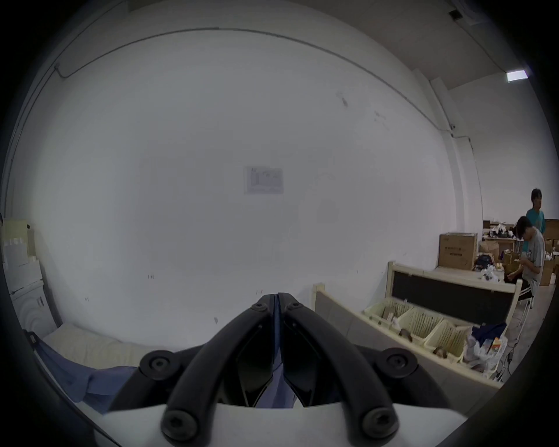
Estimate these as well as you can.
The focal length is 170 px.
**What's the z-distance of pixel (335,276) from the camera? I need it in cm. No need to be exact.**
103 centimeters.

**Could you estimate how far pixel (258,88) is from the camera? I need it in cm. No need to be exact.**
86 centimeters.

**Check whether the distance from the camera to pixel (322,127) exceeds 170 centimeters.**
No.

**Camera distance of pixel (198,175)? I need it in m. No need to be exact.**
0.76 meters.

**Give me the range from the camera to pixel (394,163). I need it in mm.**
1290 millimeters.

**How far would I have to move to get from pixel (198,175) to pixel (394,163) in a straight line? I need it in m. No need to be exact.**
1.65 meters.

